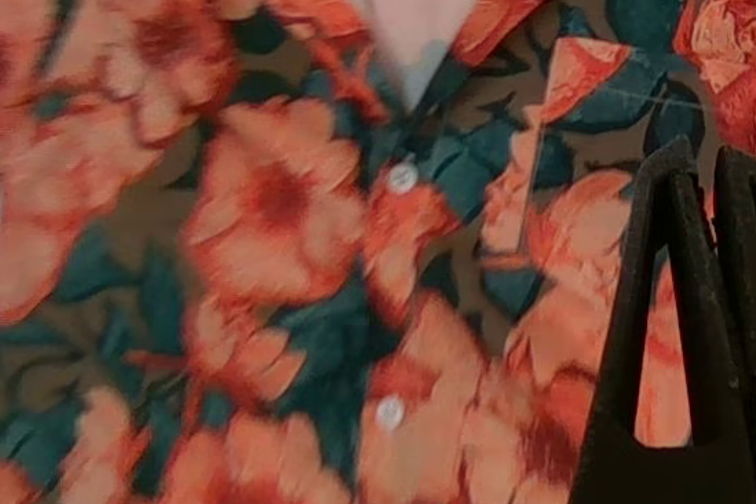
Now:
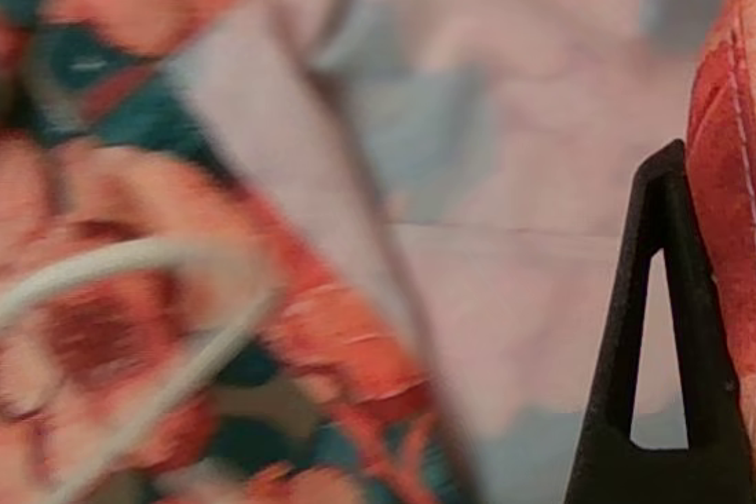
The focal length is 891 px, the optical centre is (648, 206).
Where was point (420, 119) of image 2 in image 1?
out of view
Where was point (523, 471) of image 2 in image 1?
[428, 77]
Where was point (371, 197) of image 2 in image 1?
out of view
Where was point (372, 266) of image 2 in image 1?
out of view
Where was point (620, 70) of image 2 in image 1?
out of view
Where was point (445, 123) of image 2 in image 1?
out of view
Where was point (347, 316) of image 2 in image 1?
out of view
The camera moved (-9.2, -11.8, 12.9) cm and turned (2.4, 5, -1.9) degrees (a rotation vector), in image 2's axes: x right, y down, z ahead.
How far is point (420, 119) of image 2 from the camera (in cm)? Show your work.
In image 1: out of view, so can't triangulate
Depth ≈ 27.0 cm
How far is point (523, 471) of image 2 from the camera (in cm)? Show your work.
In image 1: (428, 77)
Lens distortion: small
Without the rotation = (428, 77) rotated by (-2.4, -5, 1.9) degrees = (349, 103)
Parallax in y = 103 − 471 = -368 px
Pixels from centre = 103 − 206 = -103 px
Depth = (focal length × move down − pixels from centre × move ahead) / parallax = (891 × (-11.8) − (-103) × 12.9) / (-368) = (-10513.8 − (-1328.7)) / (-368) = -9185.1 / (-368) = 25.0 cm
